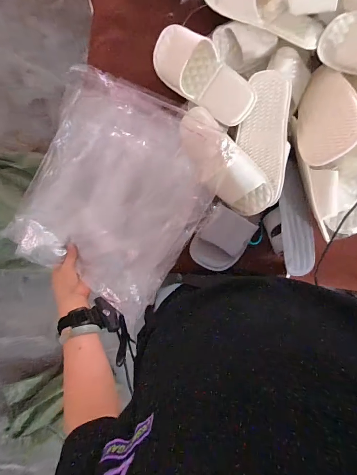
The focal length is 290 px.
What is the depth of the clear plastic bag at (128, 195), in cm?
54.4
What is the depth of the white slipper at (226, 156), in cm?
56.2
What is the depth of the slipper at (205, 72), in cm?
57.4
